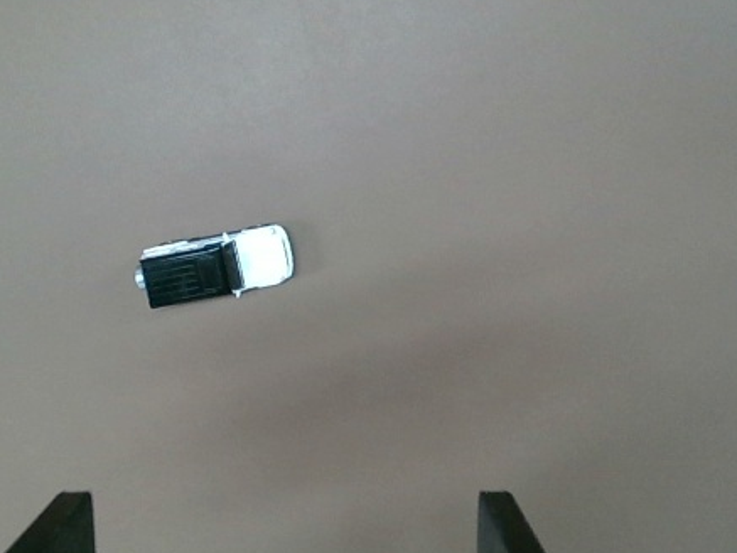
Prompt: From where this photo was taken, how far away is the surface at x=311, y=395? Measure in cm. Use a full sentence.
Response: The distance from the camera to the surface at x=311, y=395 comes out to 60.3 centimeters.

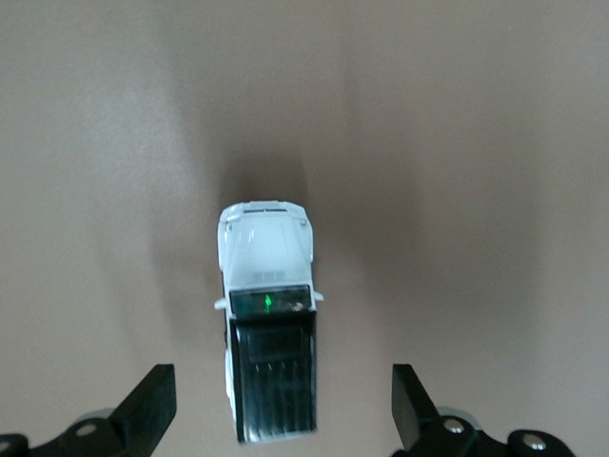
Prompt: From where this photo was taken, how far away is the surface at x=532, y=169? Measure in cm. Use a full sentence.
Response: The distance from the camera to the surface at x=532, y=169 comes out to 24.0 centimeters.

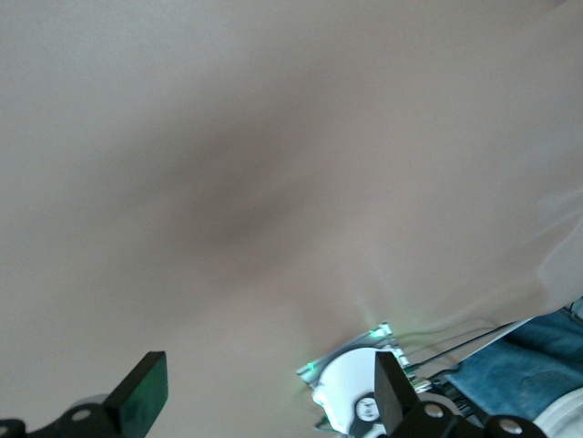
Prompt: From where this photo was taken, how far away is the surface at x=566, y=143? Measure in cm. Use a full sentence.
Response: The distance from the camera to the surface at x=566, y=143 comes out to 58.0 centimeters.

